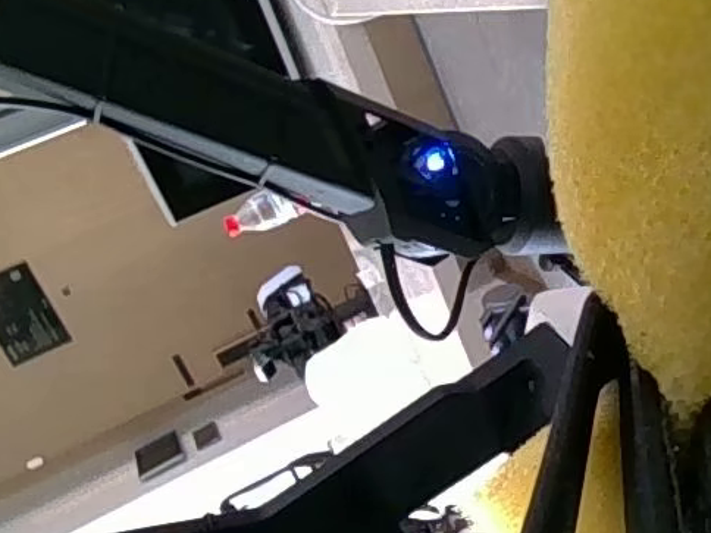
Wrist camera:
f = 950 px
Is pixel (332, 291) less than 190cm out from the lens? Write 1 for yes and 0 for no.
0
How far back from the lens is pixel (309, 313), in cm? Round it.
267
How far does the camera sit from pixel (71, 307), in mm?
4490
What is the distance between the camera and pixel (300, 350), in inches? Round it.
100
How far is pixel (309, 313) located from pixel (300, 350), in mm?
154
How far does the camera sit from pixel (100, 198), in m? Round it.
4.42
